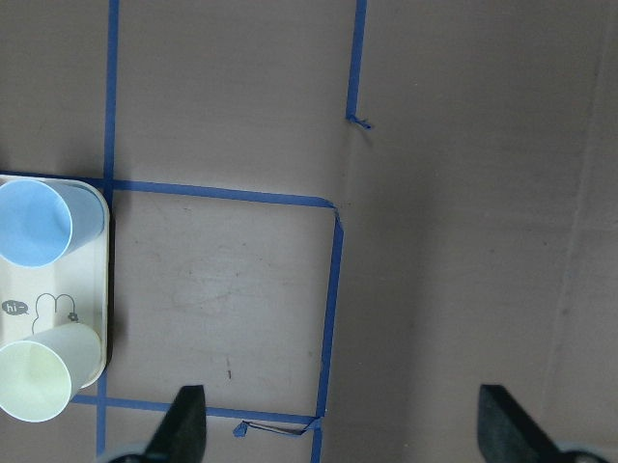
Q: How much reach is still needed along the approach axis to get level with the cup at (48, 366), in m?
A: 0.293 m or so.
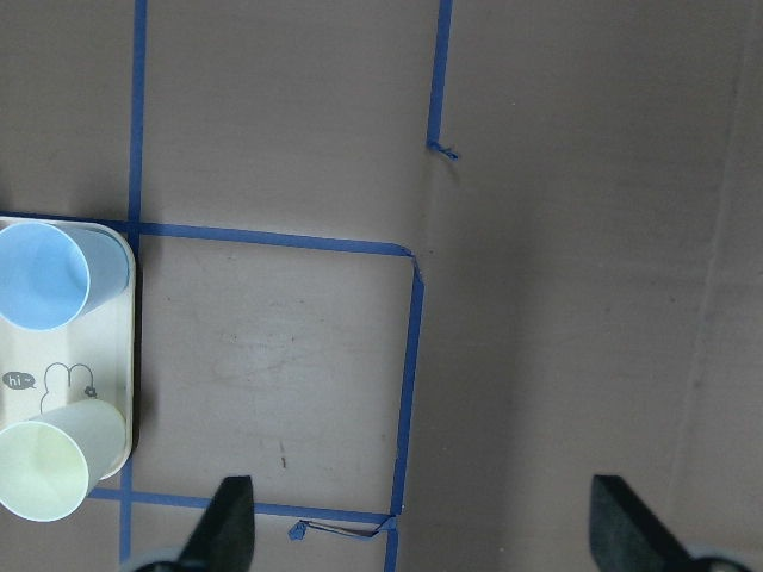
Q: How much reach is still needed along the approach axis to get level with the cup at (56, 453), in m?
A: 0.292 m or so.
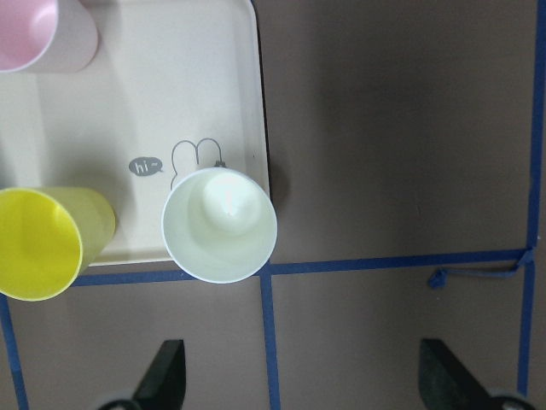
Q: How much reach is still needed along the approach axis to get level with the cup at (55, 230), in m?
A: 0.159 m or so.
